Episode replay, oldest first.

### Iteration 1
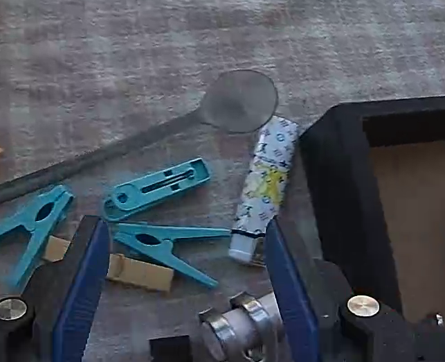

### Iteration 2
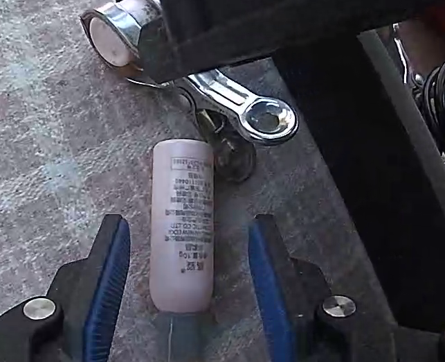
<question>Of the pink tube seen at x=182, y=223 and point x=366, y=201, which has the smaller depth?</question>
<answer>It's the pink tube seen at x=182, y=223.</answer>
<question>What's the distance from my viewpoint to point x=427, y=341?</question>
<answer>About 7.6 cm from the camera.</answer>
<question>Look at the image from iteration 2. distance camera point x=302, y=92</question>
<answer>Maybe 16.9 cm.</answer>
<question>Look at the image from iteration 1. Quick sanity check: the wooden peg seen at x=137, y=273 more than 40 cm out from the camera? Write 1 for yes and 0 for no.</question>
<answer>0</answer>
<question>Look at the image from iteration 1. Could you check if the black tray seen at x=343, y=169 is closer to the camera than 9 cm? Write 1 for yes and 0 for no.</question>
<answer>0</answer>
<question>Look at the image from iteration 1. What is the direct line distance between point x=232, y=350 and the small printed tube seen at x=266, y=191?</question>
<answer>Estimated: 8.1 cm.</answer>
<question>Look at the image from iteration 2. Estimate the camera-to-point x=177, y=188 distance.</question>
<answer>It's about 13.0 cm away.</answer>
